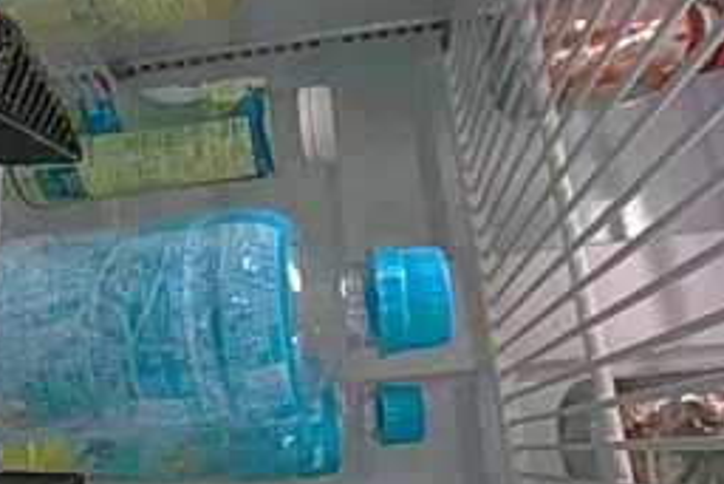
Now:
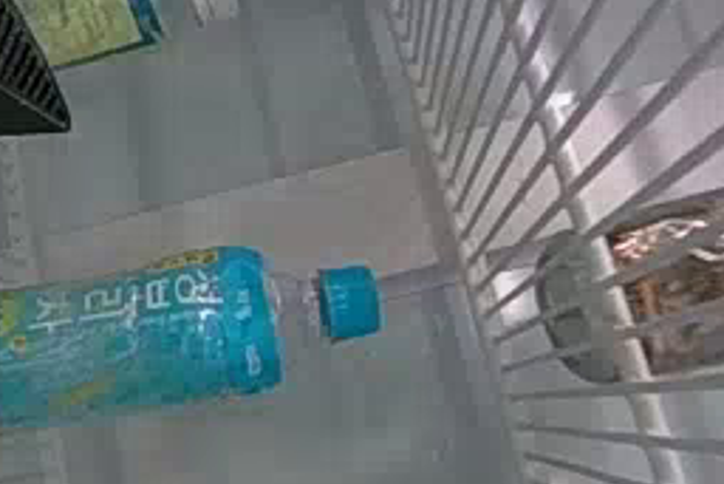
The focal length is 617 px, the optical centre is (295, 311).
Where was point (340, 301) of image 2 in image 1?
[395, 416]
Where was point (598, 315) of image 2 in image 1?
[606, 465]
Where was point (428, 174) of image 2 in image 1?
[474, 289]
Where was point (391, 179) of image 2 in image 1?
hidden
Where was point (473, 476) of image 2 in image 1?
out of view
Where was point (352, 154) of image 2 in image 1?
hidden
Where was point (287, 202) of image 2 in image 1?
hidden
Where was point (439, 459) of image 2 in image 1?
out of view
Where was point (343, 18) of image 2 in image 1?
[415, 140]
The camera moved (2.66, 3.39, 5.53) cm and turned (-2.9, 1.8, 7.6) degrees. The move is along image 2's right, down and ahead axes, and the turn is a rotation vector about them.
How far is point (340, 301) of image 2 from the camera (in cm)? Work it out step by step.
Match in image 1: (395, 416)
Lens distortion: small
Corrected for the turn = (395, 416) rotated by (2.9, -1.8, -7.6) degrees = (385, 371)
Parallax in y = 371 − 301 = 70 px
Pixels from centre = 371 − 311 = 60 px
Depth = (focal length × move down − pixels from centre × move ahead) ÷ parallax = (617 × 3.39 − 60 × 5.53) ÷ 70 = (2091.63 − 331.8) ÷ 70 = 1759.83 ÷ 70 = 25.1 cm
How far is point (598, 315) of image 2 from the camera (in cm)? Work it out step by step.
Match in image 1: (606, 465)
Lens distortion: small
Corrected for the turn = (606, 465) rotated by (2.9, -1.8, -7.6) degrees = (594, 390)
Parallax in y = 390 − 315 = 75 px
Pixels from centre = 390 − 311 = 79 px
Depth = (focal length × move down − pixels from centre × move ahead) ÷ parallax = (617 × 3.39 − 79 × 5.53) ÷ 75 = (2091.63 − 436.87) ÷ 75 = 1654.76 ÷ 75 = 22.1 cm
